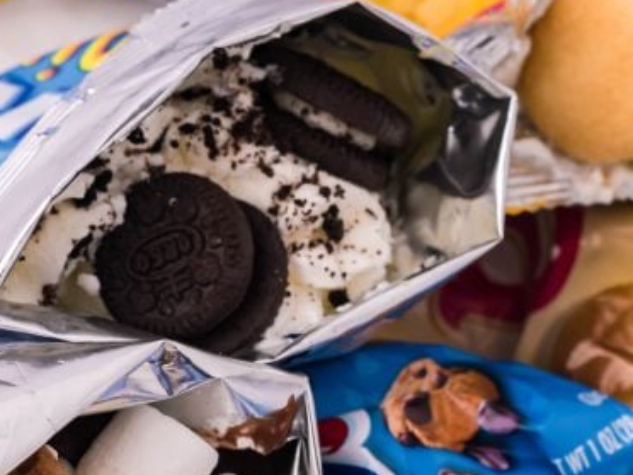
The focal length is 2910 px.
Edge to edge, how wide is the whole oreo cookie seen at (177,257) in inches? -> Probably around 1.0 in.
